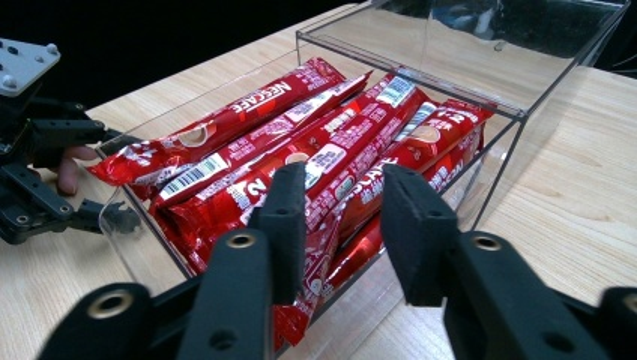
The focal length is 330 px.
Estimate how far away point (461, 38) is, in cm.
32.5
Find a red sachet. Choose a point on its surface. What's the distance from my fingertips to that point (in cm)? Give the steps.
Where the fingertips would meet: at (343, 198), depth ≈ 11.2 cm
Red sachet: at (149, 161), depth ≈ 15.3 cm
Ahead = object depth − fingertip depth = 15.3 − 11.2 = 4.1 cm
Right of the fingertips ≈ -8.8 cm
Down from the fingertips ≈ -1.5 cm
Distance = √(ahead² + right² + down²) = √(4.1² + (-8.8)² + (-1.5)²) = 9.8 cm
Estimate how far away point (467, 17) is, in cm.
31.0
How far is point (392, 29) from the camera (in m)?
0.297
